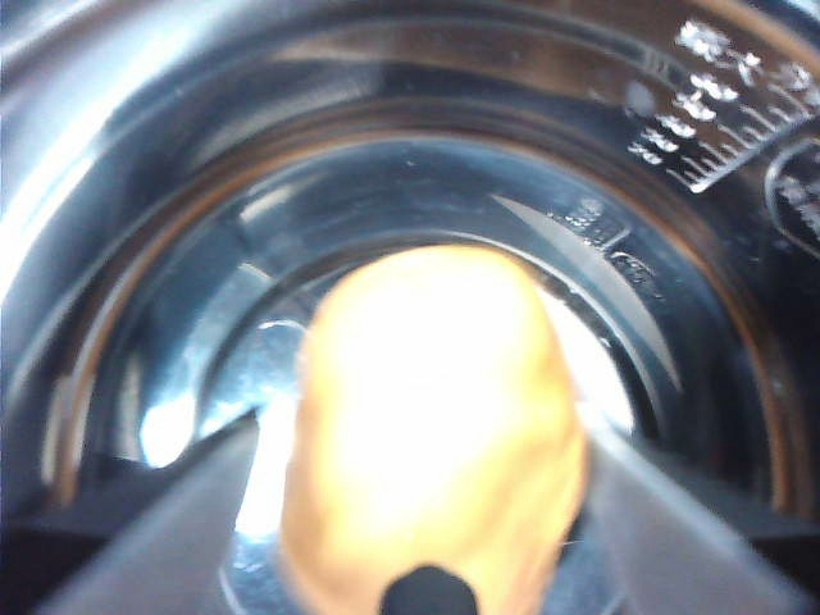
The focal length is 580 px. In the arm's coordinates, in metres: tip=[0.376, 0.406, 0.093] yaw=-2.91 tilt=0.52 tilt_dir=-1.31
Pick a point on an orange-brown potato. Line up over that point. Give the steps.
Orange-brown potato: pixel (436, 423)
Going straight down, the gripper lands at: (419, 417)
Offset right in the picture ≈ 0.002 m
Offset up in the picture ≈ 0.001 m
Picture right, in the arm's axes = (cos(yaw), sin(yaw)) = (cos(-2.91), sin(-2.91)) = (-0.973, -0.230)
Picture up, in the arm's axes = (-sin(yaw), cos(yaw)) = (0.230, -0.973)
Move = offset right × picture right + offset up × picture up = 0.002 × (-0.973, -0.230) + 0.001 × (0.230, -0.973) = (-0.002, -0.001) m
Target = tip + move = (0.376, 0.406) + (-0.002, -0.001) = (0.374, 0.405) m
Length of the move = √((-0.002)² + (-0.001)²) = 0.002 m
Already lined up (within 0.02 m)? 0.002 < 0.02, so yes
